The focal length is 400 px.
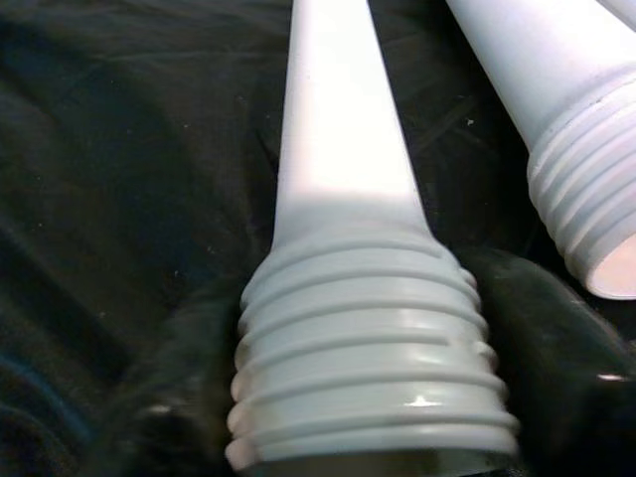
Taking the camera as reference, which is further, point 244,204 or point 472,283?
point 244,204

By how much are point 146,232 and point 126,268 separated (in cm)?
1.4

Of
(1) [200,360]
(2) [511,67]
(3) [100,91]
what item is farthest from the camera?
(3) [100,91]

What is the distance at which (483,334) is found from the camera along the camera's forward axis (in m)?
0.063

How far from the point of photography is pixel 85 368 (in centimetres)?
9.8

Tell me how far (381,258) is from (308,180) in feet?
0.105

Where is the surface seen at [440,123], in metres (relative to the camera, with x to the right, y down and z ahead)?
(0.045, -0.041, 0.148)

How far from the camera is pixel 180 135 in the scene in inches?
6.12

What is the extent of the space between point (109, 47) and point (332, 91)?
0.495 ft

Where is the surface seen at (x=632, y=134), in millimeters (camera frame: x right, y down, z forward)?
(62, -20, 79)

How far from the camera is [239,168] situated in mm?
145

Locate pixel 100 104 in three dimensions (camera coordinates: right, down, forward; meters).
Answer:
(-0.094, -0.056, 0.173)

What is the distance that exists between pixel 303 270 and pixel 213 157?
9.8 centimetres

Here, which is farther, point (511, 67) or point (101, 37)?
point (101, 37)

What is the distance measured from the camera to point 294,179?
9.1 cm

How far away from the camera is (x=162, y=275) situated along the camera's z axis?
115 mm

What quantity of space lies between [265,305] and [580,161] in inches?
2.92

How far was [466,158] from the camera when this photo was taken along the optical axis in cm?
13.5

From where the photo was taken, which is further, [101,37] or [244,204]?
[101,37]

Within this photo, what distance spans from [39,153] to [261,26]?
0.125 meters

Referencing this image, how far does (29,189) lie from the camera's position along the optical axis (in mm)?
140

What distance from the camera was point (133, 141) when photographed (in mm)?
157

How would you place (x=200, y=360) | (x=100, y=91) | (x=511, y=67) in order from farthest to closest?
(x=100, y=91) → (x=511, y=67) → (x=200, y=360)
